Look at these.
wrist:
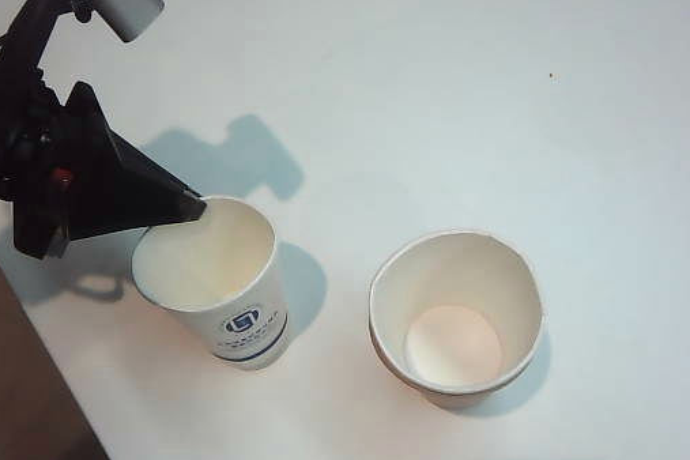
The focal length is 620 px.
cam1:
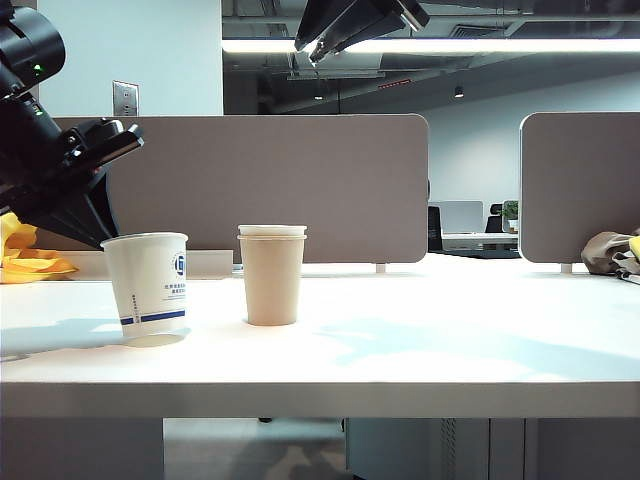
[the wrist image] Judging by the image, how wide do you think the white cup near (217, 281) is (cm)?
8.8cm

